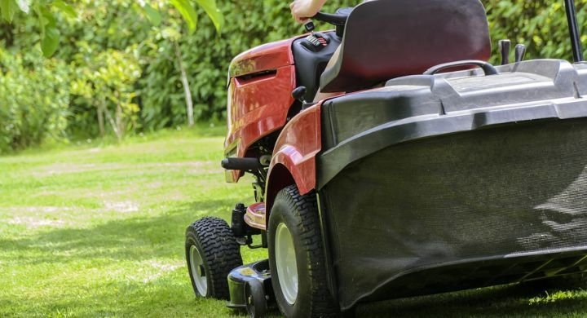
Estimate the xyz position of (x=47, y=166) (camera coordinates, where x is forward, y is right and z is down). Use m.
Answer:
(15.34, -3.39, 0.11)

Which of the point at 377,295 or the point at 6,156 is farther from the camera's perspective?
the point at 6,156

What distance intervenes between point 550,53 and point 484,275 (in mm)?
4955

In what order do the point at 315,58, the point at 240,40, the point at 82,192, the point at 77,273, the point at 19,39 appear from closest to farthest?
the point at 315,58 < the point at 77,273 < the point at 82,192 < the point at 240,40 < the point at 19,39

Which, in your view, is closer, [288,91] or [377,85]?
[377,85]

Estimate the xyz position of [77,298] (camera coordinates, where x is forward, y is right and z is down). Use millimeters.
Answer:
(5793, -1122, 727)

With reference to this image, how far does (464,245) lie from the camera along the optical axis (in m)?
3.43

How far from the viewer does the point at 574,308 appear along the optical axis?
161 inches

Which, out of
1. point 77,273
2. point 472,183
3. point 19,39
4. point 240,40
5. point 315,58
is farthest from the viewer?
point 19,39

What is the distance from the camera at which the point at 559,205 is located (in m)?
3.47

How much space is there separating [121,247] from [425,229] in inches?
191

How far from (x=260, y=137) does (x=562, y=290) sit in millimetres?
1426

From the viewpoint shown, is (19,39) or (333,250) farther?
(19,39)

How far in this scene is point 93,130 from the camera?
69.2 ft

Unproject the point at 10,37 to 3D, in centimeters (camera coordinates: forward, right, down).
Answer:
(2181, -555, -237)

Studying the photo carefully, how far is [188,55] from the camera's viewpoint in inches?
761

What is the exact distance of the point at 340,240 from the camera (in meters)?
3.66

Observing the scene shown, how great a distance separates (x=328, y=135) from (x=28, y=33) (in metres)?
18.6

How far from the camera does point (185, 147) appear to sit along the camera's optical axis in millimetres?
16047

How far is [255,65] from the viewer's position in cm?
493

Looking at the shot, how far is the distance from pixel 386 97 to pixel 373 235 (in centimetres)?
46

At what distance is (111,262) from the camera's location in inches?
286

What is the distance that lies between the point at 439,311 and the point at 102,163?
11.5 metres
